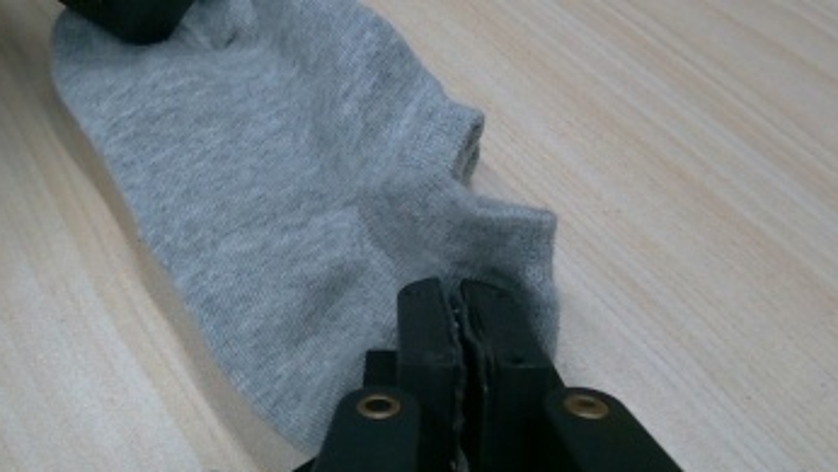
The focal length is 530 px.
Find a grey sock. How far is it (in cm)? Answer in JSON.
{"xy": [284, 139], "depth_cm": 14.0}
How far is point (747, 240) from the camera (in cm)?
13.9
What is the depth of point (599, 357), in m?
0.125
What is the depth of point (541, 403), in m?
0.072
